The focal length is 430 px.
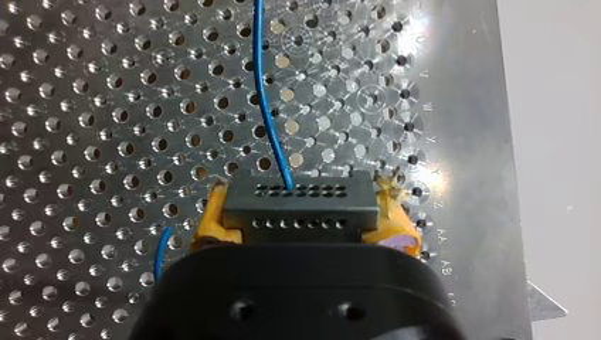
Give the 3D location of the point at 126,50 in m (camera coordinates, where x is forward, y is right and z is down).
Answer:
(0.258, -0.105, -0.079)

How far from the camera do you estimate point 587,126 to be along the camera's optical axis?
0.945 feet

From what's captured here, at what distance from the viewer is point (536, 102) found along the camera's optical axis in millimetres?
286

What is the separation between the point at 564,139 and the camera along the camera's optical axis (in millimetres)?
288

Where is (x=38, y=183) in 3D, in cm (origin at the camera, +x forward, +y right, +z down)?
(26.3, -16.1, 0.1)

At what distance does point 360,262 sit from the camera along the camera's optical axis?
87 millimetres

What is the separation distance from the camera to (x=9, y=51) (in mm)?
254

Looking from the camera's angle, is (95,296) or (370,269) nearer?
(370,269)

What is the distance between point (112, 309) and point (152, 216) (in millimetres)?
68

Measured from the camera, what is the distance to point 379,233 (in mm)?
122

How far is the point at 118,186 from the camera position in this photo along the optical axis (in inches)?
10.48

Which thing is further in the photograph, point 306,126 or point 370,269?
point 306,126

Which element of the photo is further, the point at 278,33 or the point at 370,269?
the point at 278,33

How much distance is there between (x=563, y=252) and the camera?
29.4cm

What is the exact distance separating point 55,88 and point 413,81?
0.721 feet

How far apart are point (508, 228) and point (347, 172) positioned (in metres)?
0.114

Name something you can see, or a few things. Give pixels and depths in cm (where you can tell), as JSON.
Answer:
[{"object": "black connector", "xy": [298, 193], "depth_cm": 12.5}, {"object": "perforated table", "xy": [85, 85], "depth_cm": 26.0}, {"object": "blue cable", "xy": [265, 106]}]

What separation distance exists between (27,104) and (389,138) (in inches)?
8.78
